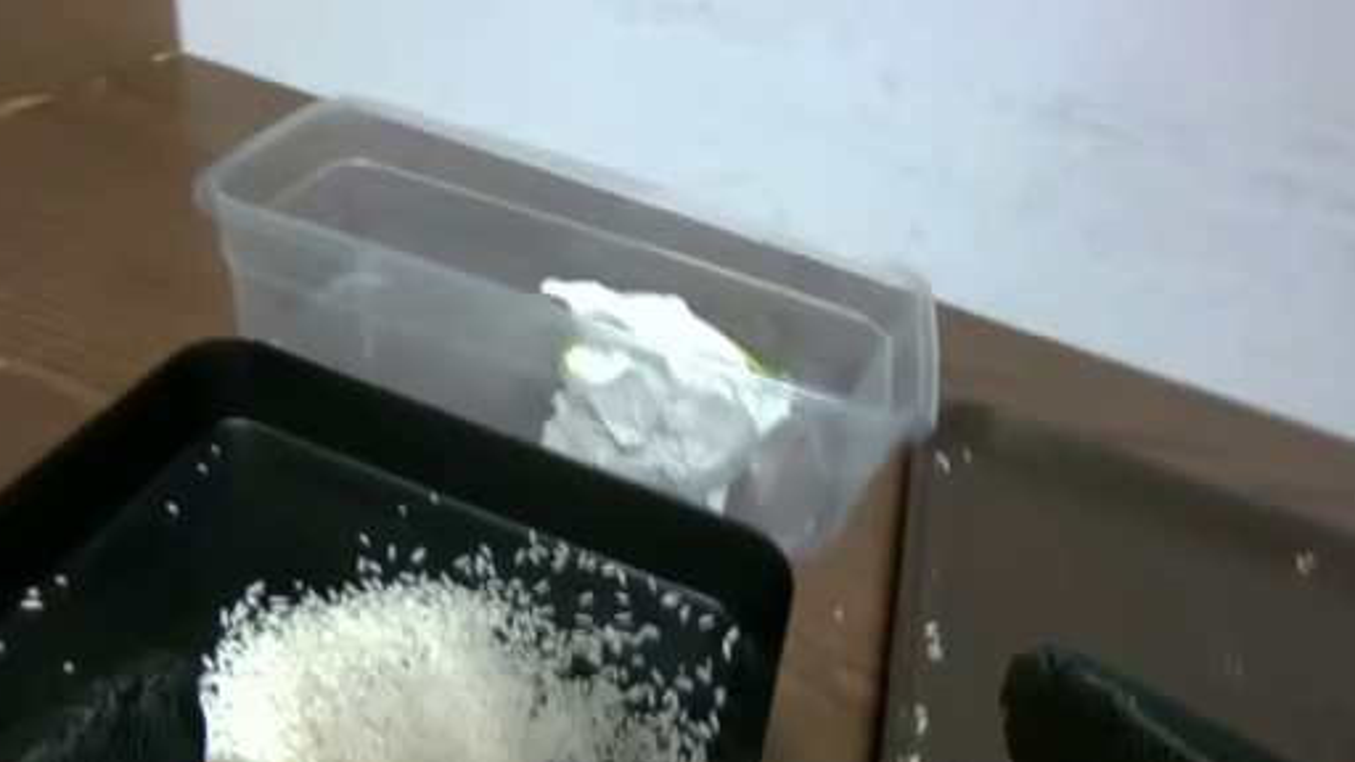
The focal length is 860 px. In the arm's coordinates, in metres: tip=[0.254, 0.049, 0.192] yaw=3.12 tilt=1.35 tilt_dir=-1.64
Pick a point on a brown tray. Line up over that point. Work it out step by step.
Brown tray: at (1083, 551)
Spot straight below the gripper: below the image
Error right in the image ≈ 0.284 m
Error up in the image ≈ 0.229 m
Image right, in the arm's axes = (cos(yaw), sin(yaw)) = (cos(3.12), sin(3.12)) = (-1.000, 0.022)
Image up, in the arm's axes = (-sin(yaw), cos(yaw)) = (-0.022, -1.000)
Move = error right · image right + error up · image up = 0.284 · (-1.000, 0.022) + 0.229 · (-0.022, -1.000) = (-0.289, -0.223) m
New position = tip + move = (0.254, 0.049) + (-0.289, -0.223) = (-0.035, -0.174) m
Distance to move = √((-0.289)² + (-0.223)²) = 0.365 m
Lined up already (within 0.02 m)? 0.365 ≥ 0.02, so no
